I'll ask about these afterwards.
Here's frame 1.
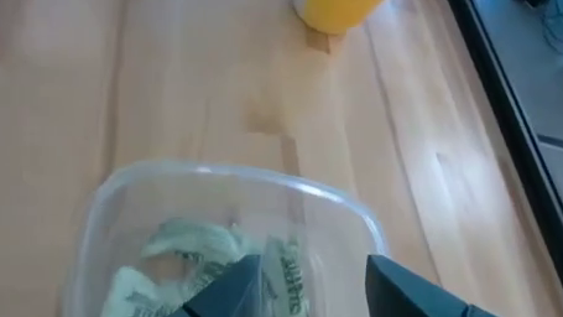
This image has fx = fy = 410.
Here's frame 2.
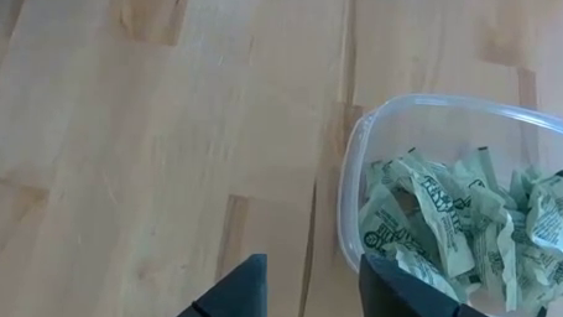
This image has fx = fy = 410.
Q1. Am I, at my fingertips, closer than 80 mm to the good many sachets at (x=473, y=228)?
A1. No

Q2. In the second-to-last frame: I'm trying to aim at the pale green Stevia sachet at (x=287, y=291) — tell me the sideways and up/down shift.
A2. Left 10 mm, down 53 mm

